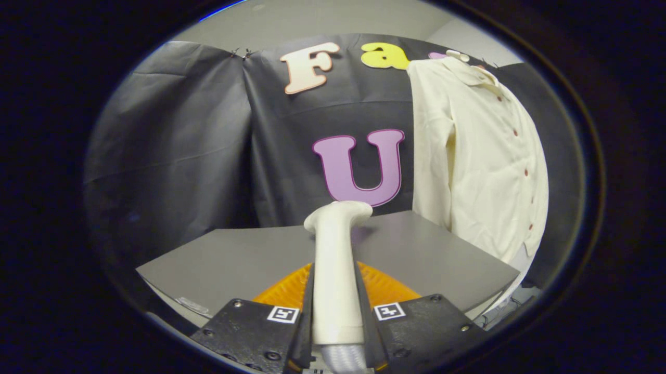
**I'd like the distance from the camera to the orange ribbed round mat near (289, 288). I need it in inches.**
3.7 inches.

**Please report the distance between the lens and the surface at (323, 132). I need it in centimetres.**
57.6 centimetres.

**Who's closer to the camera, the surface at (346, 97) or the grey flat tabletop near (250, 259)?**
The grey flat tabletop near (250, 259).

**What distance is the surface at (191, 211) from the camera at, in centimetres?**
35.5 centimetres.

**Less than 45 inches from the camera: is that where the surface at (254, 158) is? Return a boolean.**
True

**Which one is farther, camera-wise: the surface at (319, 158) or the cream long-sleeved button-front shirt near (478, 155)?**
The surface at (319, 158).

